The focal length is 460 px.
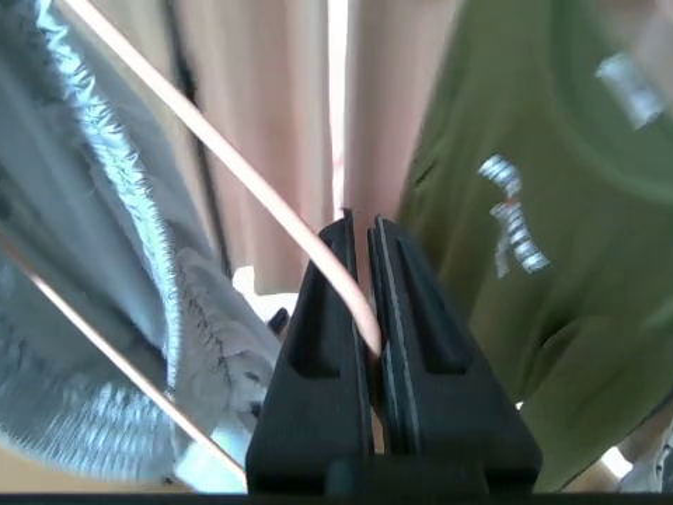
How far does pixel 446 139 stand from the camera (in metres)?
0.438

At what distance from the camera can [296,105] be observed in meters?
0.739

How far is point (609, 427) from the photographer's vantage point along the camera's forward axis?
0.357 metres

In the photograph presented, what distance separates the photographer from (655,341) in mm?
312

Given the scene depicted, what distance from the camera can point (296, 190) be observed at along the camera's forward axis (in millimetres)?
908

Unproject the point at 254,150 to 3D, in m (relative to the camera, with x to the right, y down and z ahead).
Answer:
(-0.156, -0.195, 0.872)

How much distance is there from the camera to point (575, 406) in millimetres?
378

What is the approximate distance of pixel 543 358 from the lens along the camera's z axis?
15.65 inches

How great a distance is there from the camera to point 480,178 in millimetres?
397

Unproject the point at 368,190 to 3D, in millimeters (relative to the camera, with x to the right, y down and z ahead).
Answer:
(59, -115, 843)

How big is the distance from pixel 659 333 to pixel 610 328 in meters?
0.032

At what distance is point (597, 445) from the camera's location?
0.372 metres

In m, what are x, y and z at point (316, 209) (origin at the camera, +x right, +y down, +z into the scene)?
(-0.041, -0.088, 0.935)
